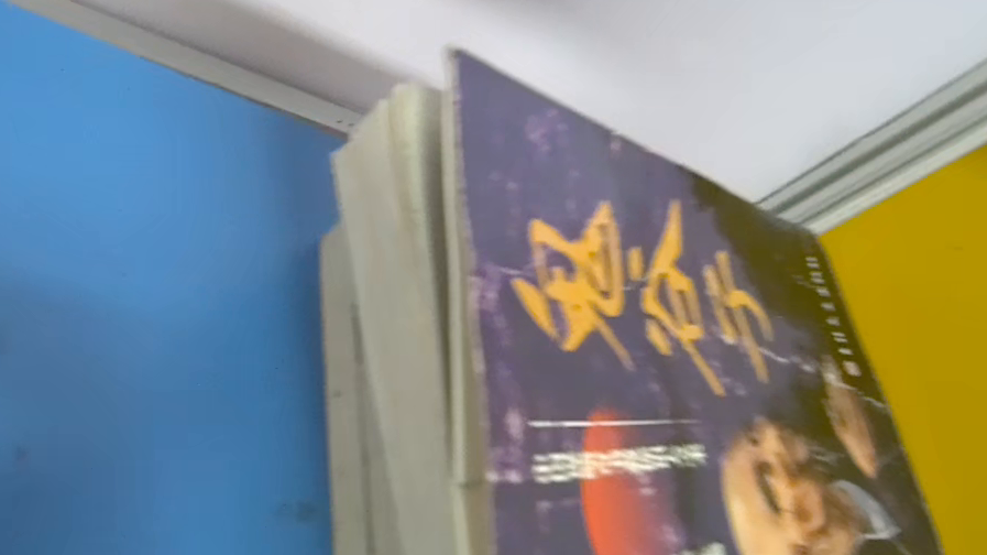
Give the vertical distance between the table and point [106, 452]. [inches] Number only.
0.0
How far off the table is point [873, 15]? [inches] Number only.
3.1
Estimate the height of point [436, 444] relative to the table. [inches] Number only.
2.0
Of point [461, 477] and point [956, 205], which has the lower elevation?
point [461, 477]
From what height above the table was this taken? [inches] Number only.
5.8
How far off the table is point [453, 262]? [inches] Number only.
2.4
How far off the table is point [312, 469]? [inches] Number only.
0.0
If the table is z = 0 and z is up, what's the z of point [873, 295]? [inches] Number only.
2.4
